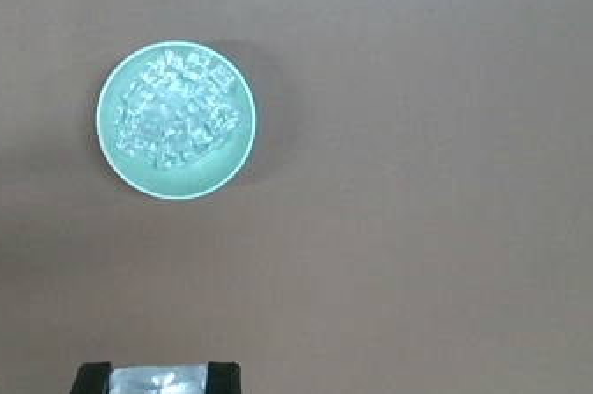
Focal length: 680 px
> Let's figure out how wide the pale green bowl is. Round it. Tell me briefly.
Somewhere near 5 inches.
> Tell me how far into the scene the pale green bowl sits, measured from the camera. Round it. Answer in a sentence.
That's 23 inches.
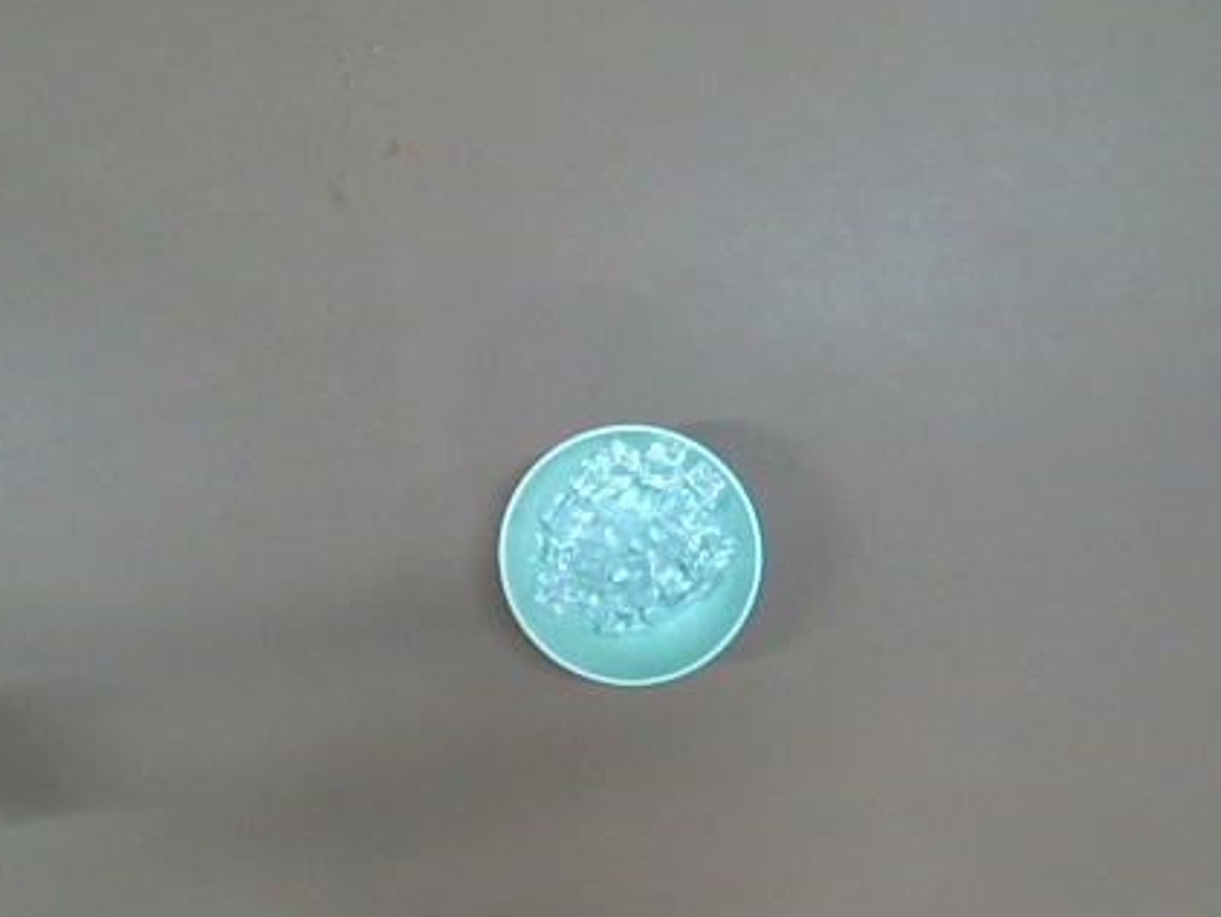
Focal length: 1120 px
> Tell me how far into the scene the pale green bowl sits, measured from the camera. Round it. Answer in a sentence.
That's 23 inches.
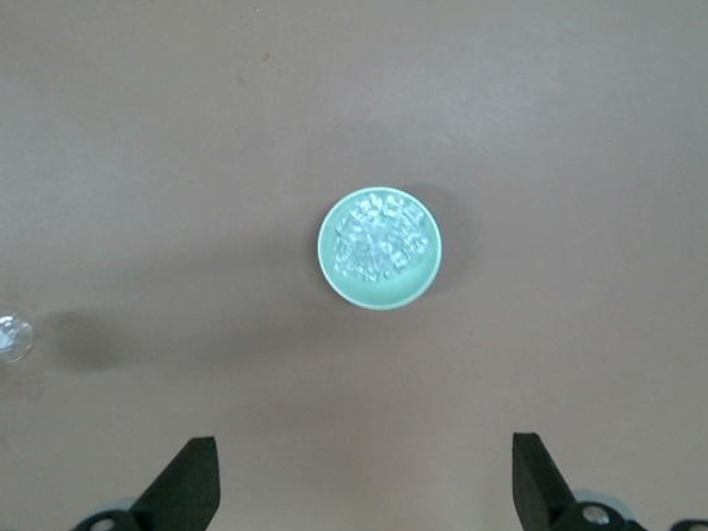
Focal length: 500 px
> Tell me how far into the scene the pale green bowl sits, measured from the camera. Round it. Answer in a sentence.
That's 22 inches.
